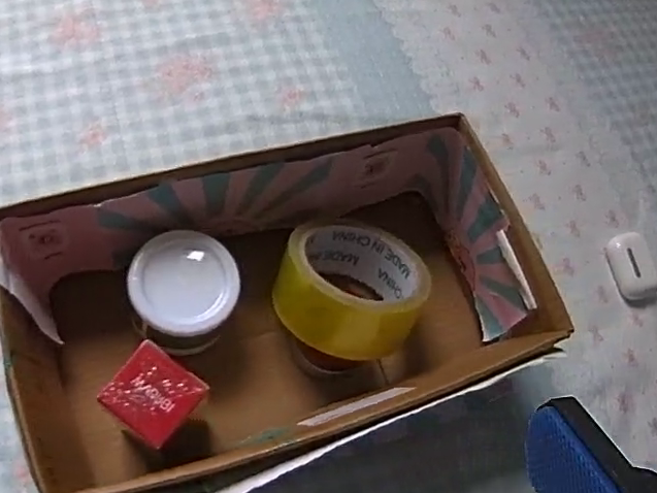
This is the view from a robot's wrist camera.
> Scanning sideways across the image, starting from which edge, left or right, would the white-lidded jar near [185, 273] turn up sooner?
left
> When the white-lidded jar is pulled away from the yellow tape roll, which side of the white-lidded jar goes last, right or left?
right
